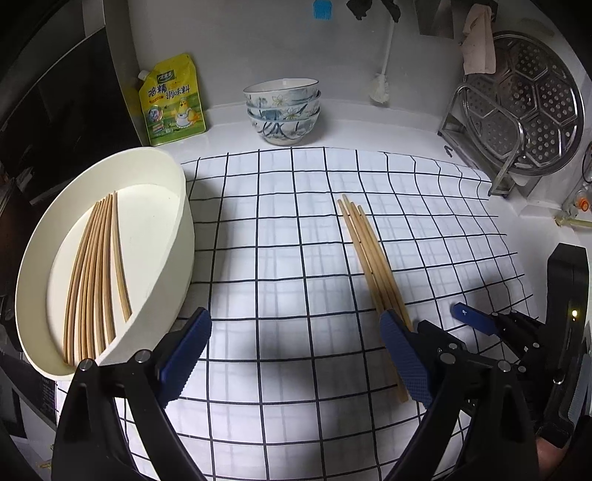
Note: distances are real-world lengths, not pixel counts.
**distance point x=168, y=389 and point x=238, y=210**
Approximately 230 mm.

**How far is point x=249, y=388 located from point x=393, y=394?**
Approximately 129 mm.

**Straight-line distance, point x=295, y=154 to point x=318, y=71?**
Approximately 208 mm.

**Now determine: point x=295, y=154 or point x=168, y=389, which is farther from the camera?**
Point x=295, y=154.

